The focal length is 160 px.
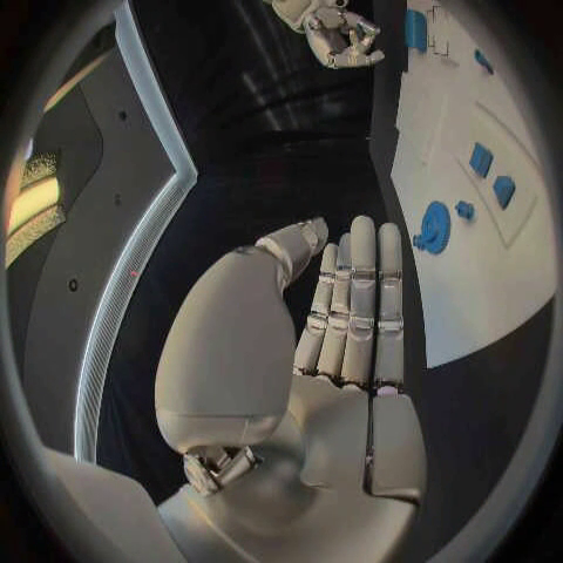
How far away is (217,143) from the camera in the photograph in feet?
4.485

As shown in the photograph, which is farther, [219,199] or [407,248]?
[219,199]

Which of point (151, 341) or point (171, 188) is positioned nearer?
point (151, 341)

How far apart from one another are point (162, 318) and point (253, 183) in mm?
1032

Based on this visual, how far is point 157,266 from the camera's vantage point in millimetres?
1031

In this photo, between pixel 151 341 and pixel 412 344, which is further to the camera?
pixel 151 341

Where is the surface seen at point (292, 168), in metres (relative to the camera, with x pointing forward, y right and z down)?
(1.119, 0.067, -0.704)

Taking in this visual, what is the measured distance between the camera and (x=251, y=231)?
0.940m

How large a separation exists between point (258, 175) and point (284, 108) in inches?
21.04

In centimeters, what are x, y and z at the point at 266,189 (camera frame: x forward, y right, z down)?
(108.5, -12.6, -53.8)

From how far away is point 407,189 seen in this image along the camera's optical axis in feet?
0.826

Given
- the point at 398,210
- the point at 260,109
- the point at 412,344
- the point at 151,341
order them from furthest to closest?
the point at 260,109 > the point at 151,341 > the point at 398,210 > the point at 412,344

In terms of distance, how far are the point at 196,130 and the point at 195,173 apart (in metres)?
0.398

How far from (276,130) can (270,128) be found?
59mm

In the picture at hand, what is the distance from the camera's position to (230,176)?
131.3 centimetres

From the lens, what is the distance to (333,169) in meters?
1.007

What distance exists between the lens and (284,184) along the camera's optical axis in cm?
105.8

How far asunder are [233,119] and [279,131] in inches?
18.86

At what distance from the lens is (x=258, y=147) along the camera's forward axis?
131.2cm

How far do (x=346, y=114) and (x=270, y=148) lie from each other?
72.2cm

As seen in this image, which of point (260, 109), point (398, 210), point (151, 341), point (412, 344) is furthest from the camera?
point (260, 109)

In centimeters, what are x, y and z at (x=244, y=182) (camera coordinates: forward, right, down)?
(120.2, -32.9, -65.8)

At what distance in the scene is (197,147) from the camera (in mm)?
1418
